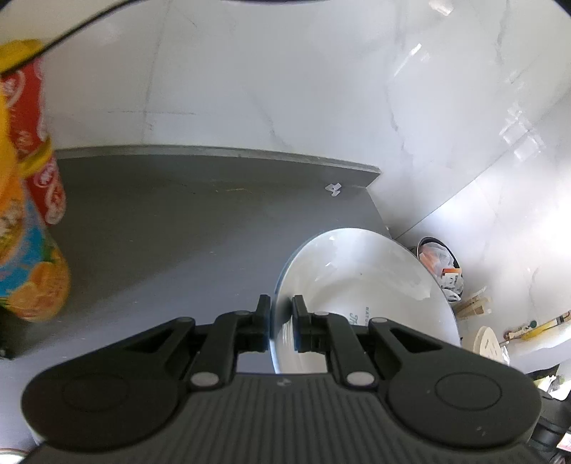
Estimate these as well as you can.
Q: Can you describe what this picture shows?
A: A black gripper reaches over a grey counter with a white rounded dish in front of it, colourful patterned containers on the left, a pale marble-like wall behind and some small items in the corner on the right.
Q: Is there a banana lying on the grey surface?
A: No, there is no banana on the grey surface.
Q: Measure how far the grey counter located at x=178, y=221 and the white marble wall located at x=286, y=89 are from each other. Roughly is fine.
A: ~20 cm
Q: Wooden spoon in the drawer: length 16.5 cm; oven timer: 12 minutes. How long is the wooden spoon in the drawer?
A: The wooden spoon in the drawer is 16.5 cm long.
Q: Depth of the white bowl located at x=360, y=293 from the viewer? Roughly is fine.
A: ~20 cm
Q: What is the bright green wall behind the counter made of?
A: The wall isn't bright green; it is white or pale grey with faint veins, and it looks like marble.
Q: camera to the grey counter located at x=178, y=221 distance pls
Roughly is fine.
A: ~30 cm
